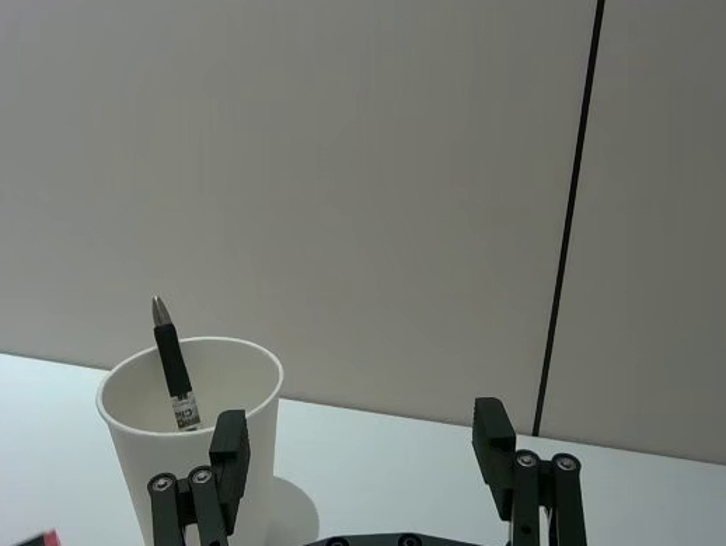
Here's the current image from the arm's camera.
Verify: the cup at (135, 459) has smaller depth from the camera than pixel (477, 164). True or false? true
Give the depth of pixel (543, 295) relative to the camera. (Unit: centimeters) 37.7 cm
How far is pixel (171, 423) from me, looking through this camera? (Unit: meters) 0.306 m
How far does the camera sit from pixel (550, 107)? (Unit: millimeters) 331 mm
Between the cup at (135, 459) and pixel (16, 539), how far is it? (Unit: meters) 0.154 m
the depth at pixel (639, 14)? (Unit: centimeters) 30.3 cm
